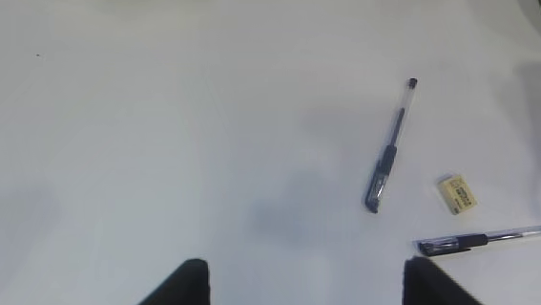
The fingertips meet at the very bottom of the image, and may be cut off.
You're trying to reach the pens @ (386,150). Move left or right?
right
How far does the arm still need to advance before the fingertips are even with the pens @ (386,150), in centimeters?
30.6
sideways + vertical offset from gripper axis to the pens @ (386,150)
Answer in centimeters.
right 7.6, down 6.7
